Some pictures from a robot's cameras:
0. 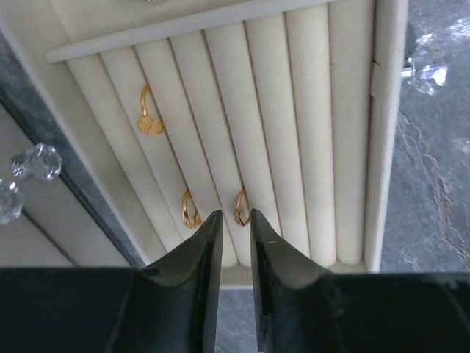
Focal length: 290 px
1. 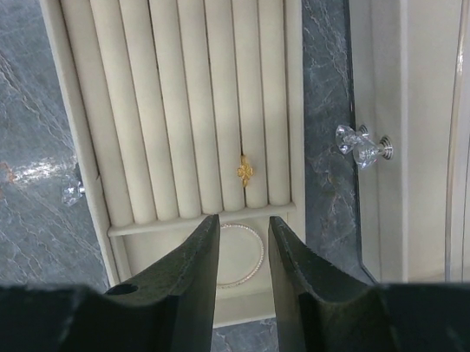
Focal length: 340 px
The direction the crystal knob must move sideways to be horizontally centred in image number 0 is right.
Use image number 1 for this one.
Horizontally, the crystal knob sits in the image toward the right.
